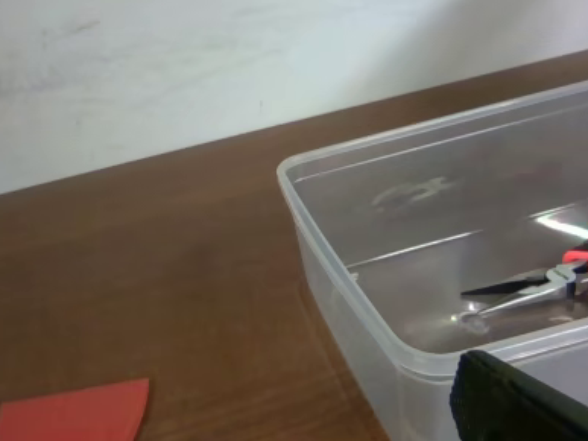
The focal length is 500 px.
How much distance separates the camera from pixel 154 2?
20.54 inches

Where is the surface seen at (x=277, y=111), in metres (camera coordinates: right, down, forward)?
(-0.023, -0.139, 0.629)

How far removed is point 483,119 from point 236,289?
21.2 centimetres

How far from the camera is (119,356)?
1.081 ft

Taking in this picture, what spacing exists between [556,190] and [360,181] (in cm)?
16.4

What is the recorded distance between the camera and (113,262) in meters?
0.42

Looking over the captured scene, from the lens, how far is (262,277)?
1.271 feet

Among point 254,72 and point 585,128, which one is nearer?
point 585,128

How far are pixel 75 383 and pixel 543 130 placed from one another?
1.205 feet

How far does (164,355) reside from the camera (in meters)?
0.33

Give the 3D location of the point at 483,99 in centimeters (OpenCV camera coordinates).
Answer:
(22.4, -14.6, 62.4)

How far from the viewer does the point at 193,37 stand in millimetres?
553

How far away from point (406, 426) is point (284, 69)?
470 millimetres

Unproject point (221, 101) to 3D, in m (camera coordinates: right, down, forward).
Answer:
(-0.091, -0.147, 0.599)

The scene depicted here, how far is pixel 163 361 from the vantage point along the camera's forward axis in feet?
1.06

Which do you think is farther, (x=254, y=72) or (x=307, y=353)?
(x=254, y=72)

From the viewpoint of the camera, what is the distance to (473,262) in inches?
14.87

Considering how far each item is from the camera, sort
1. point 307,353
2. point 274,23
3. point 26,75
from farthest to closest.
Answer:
point 274,23 > point 26,75 > point 307,353

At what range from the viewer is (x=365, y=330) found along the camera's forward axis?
216mm

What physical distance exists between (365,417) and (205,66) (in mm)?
437

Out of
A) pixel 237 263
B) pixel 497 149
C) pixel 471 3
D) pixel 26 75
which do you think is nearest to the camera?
pixel 497 149

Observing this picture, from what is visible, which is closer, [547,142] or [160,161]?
[547,142]

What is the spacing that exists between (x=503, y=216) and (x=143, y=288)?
0.29 meters
